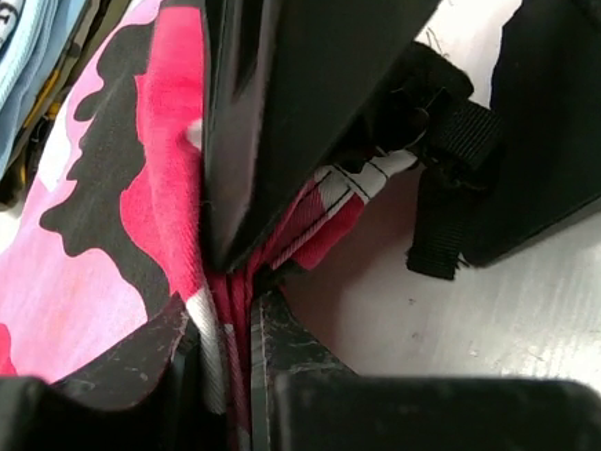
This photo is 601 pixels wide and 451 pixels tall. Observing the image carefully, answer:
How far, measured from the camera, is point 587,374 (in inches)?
5.49

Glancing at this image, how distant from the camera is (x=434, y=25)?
0.661ft

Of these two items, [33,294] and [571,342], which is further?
[33,294]

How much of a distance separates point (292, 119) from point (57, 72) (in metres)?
0.300

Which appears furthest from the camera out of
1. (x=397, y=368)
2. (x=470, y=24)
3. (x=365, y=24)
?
(x=470, y=24)

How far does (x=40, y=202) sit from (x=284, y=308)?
0.537ft

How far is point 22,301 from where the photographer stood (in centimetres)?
21.3

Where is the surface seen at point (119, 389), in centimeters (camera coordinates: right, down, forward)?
(-2.4, 2.2, 7.1)

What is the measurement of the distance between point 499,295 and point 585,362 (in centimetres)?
2.7

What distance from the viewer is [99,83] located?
0.235 meters

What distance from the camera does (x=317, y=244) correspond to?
141 mm

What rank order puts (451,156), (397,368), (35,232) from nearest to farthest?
1. (451,156)
2. (397,368)
3. (35,232)

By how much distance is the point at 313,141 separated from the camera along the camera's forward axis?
0.272ft

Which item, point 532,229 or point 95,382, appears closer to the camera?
point 95,382

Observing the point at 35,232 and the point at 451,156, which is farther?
the point at 35,232

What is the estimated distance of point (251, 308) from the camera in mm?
119

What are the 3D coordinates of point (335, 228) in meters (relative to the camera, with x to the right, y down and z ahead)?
(0.009, 0.001, 0.143)

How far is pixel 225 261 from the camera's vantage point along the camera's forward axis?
110mm

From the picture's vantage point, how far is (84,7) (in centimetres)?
32.3

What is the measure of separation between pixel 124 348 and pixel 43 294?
0.133 metres

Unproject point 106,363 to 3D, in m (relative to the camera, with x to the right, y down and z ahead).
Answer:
(-0.031, 0.022, 0.085)

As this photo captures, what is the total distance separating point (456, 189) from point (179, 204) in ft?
0.278
